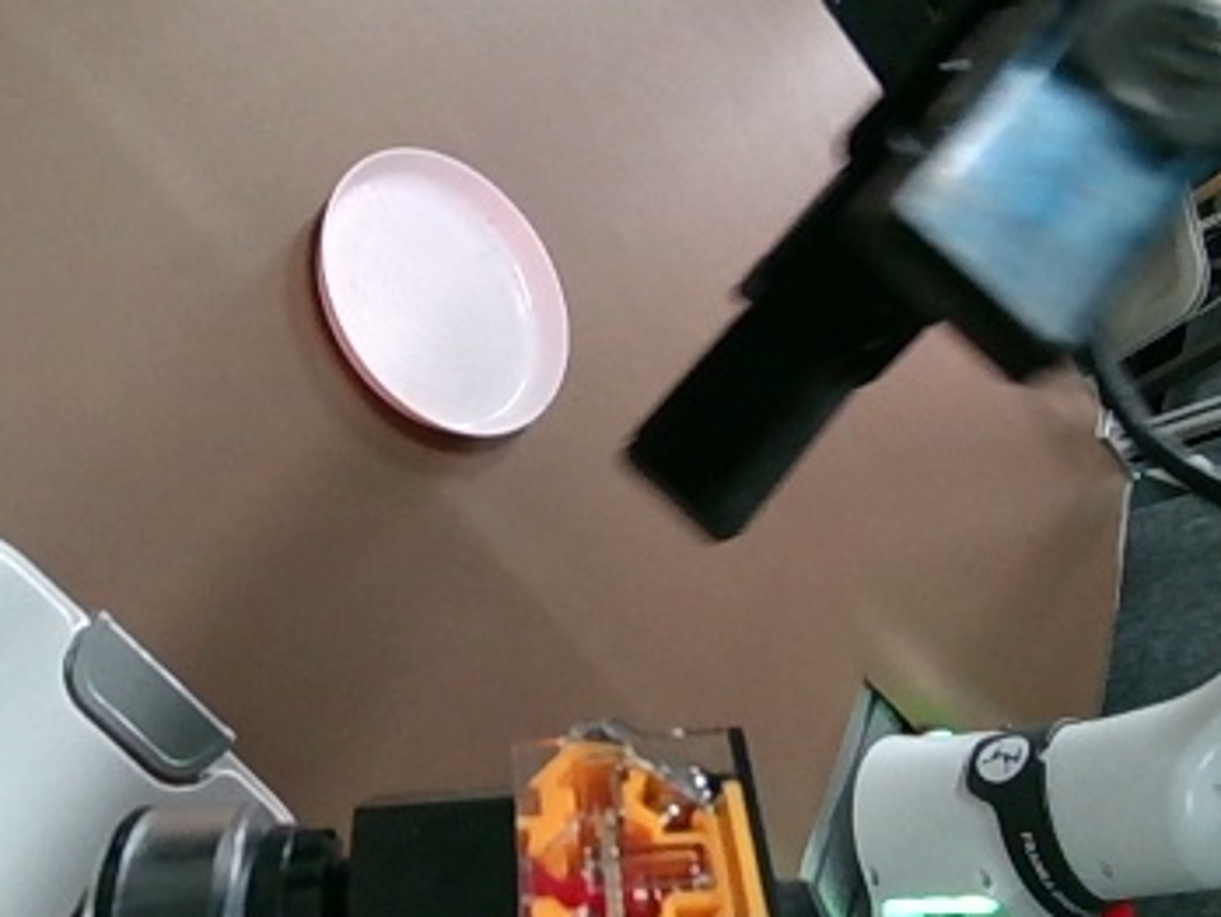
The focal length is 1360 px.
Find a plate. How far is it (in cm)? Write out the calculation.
Pixel: (442, 295)
Endpoints: (372, 155), (510, 431)
Size in the image = sqrt((510 - 372)**2 + (431 - 155)**2) = 309 px
Physical size ~ 18.9 cm
Depth = focal length * physical size / size in the image = 1360 * 18.9 / 309 = 83.2 cm
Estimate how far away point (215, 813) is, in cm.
13.6
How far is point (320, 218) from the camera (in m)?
0.795
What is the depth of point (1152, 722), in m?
0.818
